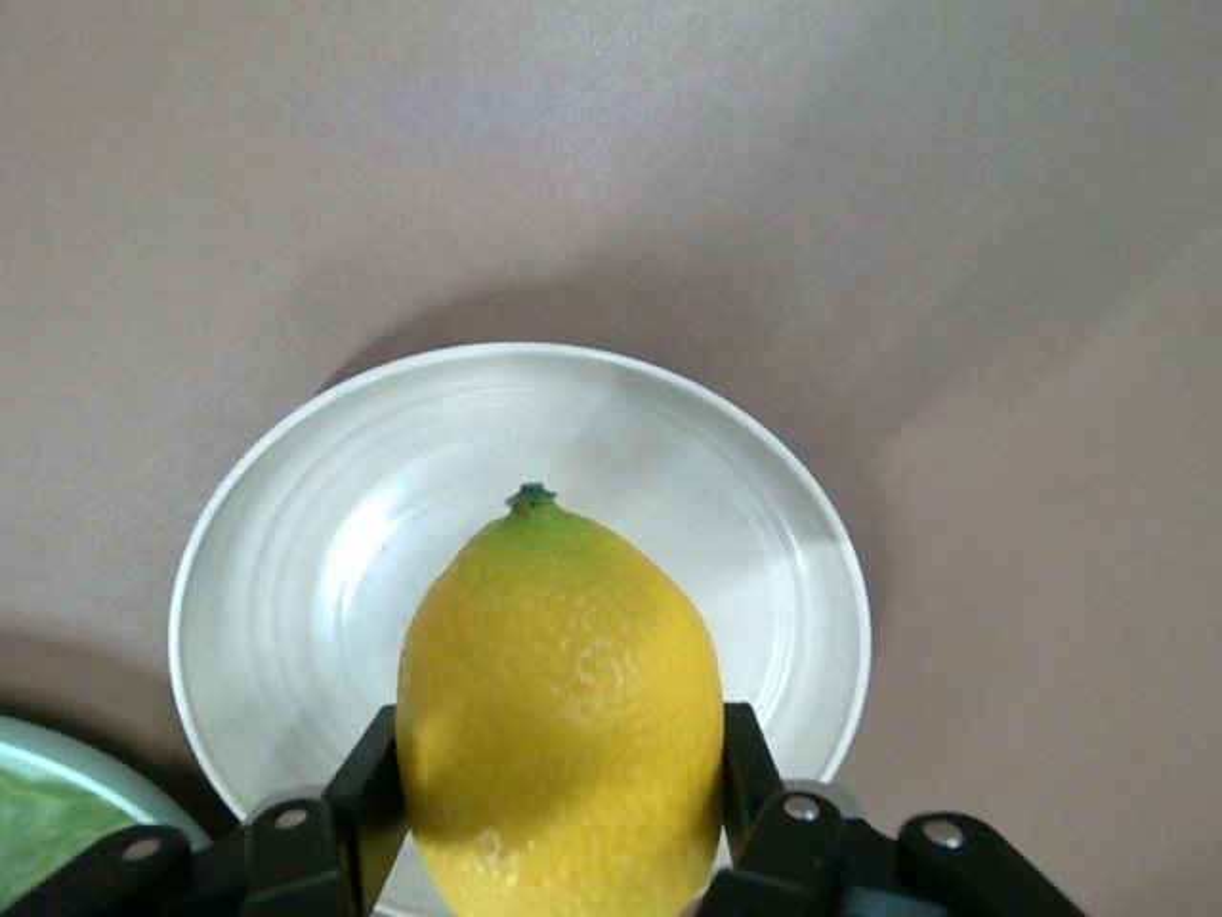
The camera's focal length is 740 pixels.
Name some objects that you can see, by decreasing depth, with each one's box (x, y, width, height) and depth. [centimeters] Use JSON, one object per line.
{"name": "light green bowl", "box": [0, 716, 208, 193], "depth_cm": 23.3}
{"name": "white plate", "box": [170, 344, 701, 474], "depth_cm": 22.1}

